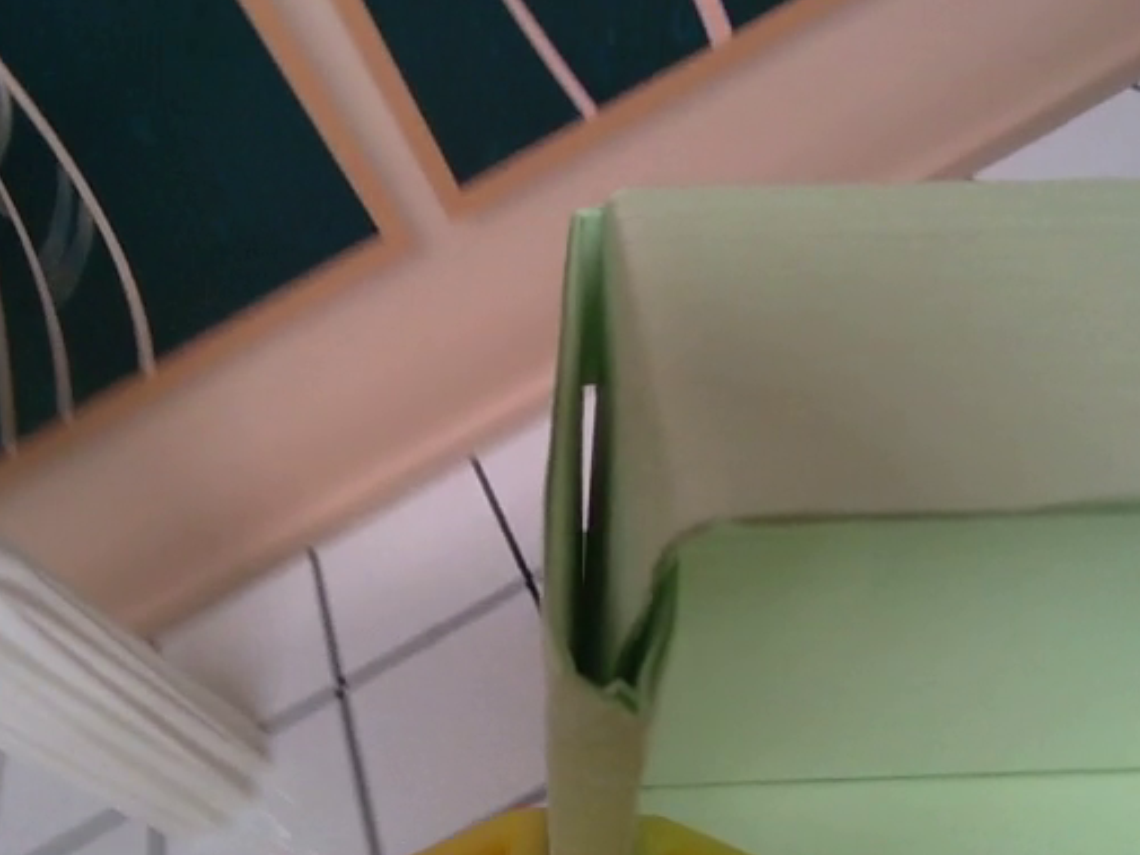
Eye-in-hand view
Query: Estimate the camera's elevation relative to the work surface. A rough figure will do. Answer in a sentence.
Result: The camera is at 29 cm.
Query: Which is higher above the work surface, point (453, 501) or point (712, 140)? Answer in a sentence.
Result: Point (712, 140) is higher.
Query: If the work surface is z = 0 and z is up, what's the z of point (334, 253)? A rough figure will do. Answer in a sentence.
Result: It's 11 cm up.
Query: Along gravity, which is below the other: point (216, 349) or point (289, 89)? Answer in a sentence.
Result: It's point (216, 349).
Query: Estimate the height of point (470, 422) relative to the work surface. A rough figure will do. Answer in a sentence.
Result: Its height is 0 cm.
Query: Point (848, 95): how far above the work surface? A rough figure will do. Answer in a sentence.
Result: It's 5 cm up.
